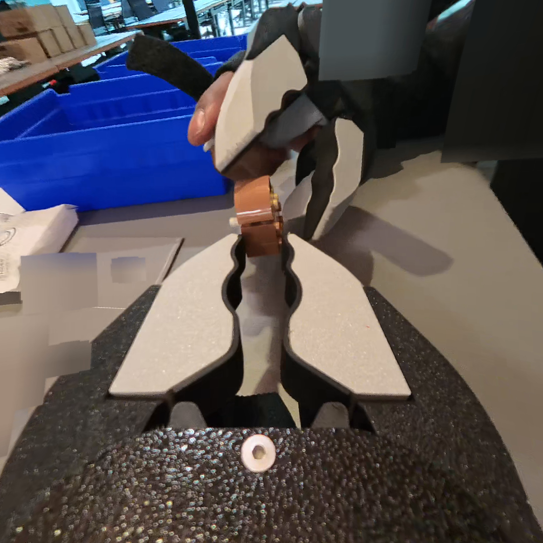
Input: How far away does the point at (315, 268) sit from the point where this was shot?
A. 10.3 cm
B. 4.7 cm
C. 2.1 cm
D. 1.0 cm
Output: A
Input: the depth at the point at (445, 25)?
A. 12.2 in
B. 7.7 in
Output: A
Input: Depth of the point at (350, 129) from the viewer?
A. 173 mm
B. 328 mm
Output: A
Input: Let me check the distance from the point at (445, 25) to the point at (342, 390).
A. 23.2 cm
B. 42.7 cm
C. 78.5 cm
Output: B
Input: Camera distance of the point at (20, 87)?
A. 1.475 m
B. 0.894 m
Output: A
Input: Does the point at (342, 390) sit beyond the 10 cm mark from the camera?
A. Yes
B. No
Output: B
